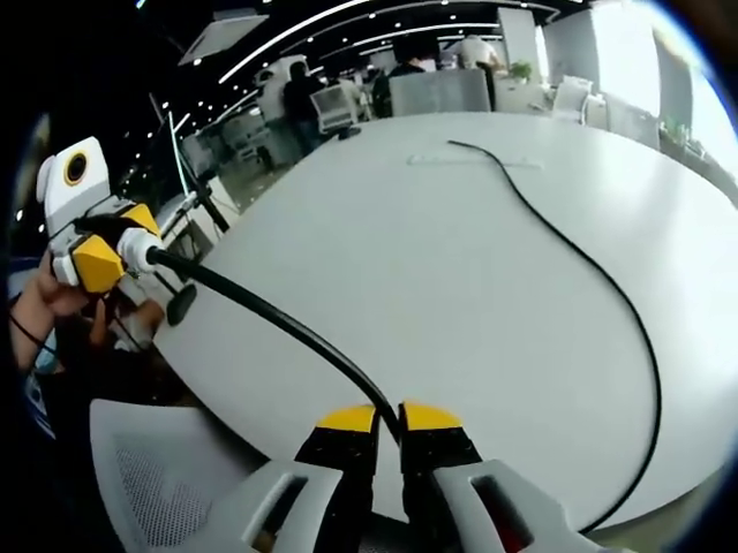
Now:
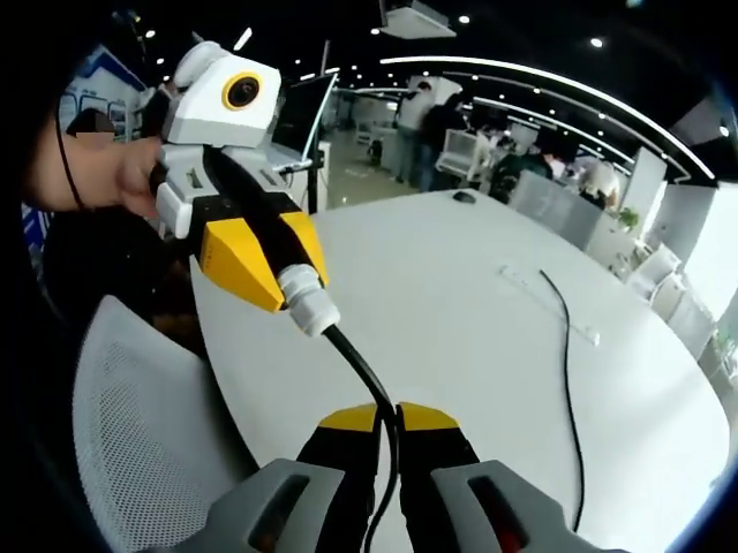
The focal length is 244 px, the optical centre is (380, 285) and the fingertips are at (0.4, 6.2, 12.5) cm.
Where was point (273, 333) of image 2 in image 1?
[234, 338]
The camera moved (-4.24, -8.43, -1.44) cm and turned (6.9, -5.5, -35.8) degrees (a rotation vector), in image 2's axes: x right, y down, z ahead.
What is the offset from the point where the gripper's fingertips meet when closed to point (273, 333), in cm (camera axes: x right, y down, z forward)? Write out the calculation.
Match in image 1: (234, 338)
Lens distortion: too large to triangulate
Estimated depth ≈ 32.5 cm
Right of the camera ≈ -15.4 cm
Down from the camera ≈ 7.0 cm
From the fingertips = (right, down, depth) − fingertips = (-15.4, 7.0, 32.5) − (0.4, 6.2, 12.5) = (-15.8, 0.8, 20.0) cm
If I closed now, would that point be between the fingertips? no
